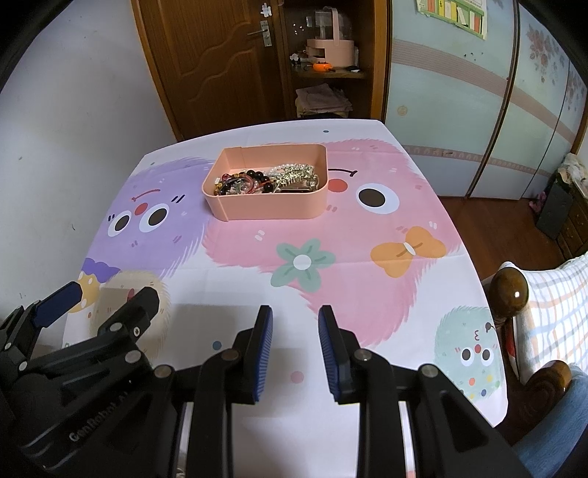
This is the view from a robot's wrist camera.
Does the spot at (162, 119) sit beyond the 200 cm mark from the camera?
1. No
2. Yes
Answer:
1
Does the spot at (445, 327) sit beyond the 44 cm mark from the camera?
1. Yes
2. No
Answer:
2
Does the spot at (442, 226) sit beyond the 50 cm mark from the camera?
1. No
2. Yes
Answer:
1
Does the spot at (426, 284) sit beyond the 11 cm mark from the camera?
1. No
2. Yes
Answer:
2
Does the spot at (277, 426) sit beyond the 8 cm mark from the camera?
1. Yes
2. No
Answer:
1
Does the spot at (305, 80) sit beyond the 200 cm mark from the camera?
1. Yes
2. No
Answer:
2
